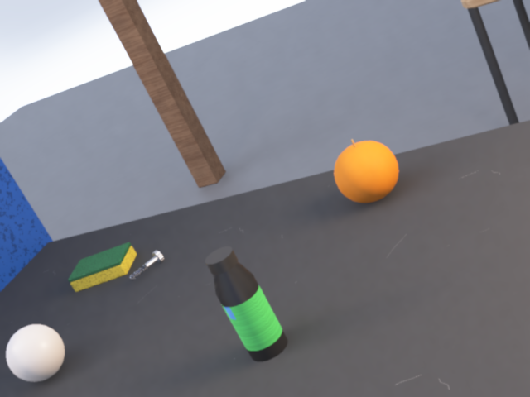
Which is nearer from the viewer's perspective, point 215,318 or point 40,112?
point 215,318

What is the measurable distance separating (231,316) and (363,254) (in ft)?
0.647

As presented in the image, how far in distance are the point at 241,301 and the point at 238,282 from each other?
0.77 inches

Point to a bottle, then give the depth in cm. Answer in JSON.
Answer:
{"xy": [246, 306], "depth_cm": 83.8}

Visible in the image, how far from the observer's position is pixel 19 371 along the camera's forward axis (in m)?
1.012

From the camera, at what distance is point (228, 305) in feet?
2.754

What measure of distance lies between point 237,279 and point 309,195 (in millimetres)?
370

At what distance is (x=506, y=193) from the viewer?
0.944m

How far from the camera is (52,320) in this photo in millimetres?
1195

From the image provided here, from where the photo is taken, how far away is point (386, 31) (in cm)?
415.1

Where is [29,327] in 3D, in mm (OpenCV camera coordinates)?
(-288, 157, 1030)

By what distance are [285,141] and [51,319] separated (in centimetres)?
226.4

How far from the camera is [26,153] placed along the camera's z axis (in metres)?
5.352

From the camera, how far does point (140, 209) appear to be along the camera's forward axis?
3441 mm

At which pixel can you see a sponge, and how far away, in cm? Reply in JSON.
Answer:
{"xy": [103, 267], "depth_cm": 121.9}

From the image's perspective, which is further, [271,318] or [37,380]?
[37,380]

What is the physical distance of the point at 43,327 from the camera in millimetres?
1032

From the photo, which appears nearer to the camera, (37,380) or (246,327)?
(246,327)

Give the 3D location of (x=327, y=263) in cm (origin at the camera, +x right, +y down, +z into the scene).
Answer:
(7.3, 7.6, 98.6)
